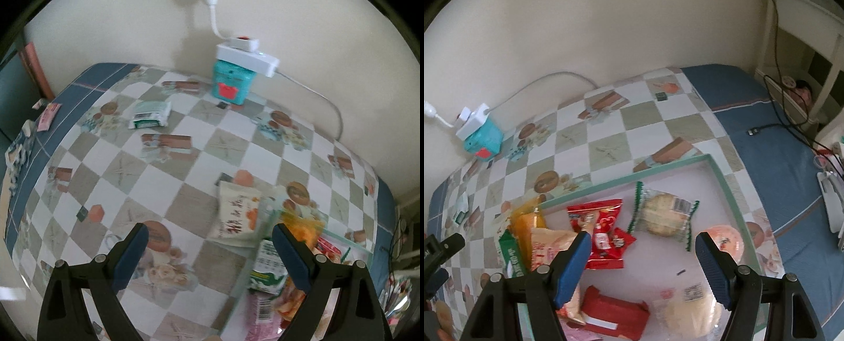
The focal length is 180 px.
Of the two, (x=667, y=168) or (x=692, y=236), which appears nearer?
(x=692, y=236)

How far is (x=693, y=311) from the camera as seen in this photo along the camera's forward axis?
11.2 cm

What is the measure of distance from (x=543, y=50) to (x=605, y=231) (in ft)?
1.175

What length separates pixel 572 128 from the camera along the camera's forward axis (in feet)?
1.067

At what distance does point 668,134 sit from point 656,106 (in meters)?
0.073

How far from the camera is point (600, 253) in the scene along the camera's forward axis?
0.169 metres

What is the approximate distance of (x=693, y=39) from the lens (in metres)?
0.315

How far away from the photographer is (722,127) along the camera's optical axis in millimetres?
267

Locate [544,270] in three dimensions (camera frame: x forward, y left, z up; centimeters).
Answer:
(6.5, 4.2, -4.4)

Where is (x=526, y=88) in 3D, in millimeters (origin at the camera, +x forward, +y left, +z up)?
(319, 243, 191)

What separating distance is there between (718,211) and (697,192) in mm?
37

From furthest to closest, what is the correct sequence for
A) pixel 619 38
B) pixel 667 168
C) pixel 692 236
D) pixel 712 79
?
pixel 712 79 → pixel 619 38 → pixel 667 168 → pixel 692 236

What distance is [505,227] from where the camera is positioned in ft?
0.738

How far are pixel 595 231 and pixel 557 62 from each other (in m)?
0.341

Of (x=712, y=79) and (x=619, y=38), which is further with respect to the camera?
(x=712, y=79)

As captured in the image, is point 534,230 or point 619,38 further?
point 619,38

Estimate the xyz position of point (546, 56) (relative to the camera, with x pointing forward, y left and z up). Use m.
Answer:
(0.280, 0.181, 0.239)

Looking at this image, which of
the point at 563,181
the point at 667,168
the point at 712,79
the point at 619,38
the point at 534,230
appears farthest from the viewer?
the point at 712,79

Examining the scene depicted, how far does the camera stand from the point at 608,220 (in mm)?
189

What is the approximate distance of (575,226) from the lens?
0.648ft

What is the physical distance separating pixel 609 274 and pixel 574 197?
0.108 metres

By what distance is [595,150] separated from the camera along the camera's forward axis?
11.23 inches
